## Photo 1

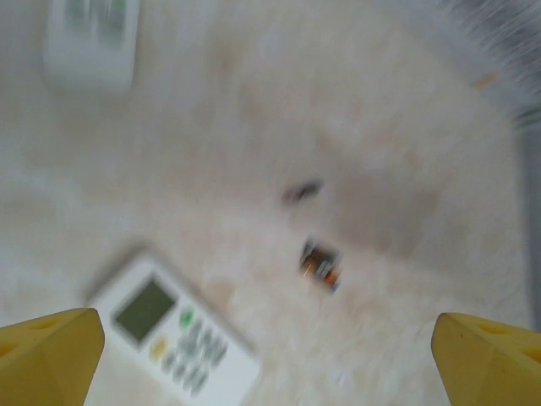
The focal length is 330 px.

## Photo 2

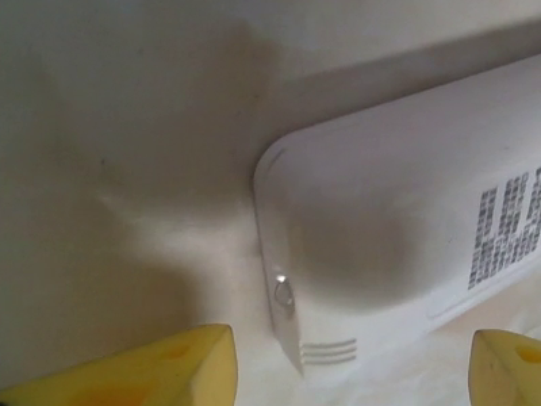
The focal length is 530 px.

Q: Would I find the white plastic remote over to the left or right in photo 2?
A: right
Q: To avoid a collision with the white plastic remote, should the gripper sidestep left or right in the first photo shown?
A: right
